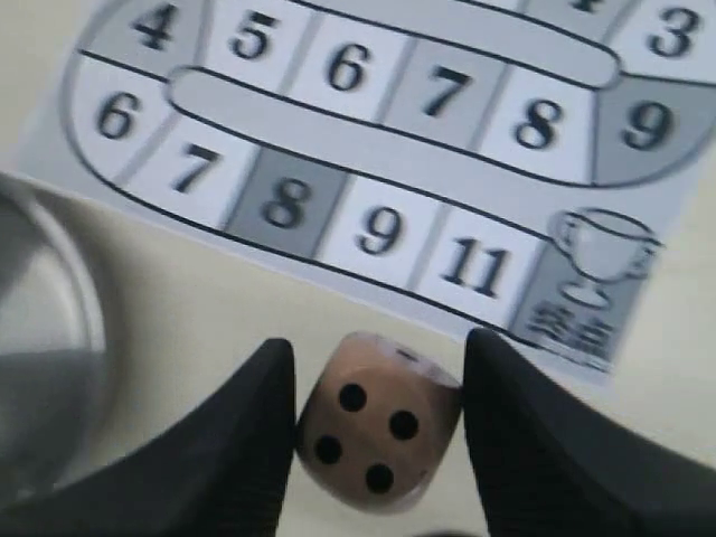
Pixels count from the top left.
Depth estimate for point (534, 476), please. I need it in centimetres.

The camera sees point (534, 476) at a depth of 6.3cm.

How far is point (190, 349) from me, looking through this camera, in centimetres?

The range from the camera to point (190, 349) is 25.3cm.

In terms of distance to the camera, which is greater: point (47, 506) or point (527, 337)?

Of point (47, 506) and point (527, 337), the one with the larger depth is point (527, 337).

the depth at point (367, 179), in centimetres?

From the viewpoint of this photo, point (367, 179) is 25.2cm away.

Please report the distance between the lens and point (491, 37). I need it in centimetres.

Seen from the camera, point (491, 37) lies at a depth of 25.3cm.

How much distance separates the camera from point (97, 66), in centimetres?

The distance from the camera to point (97, 66) is 26.5cm.

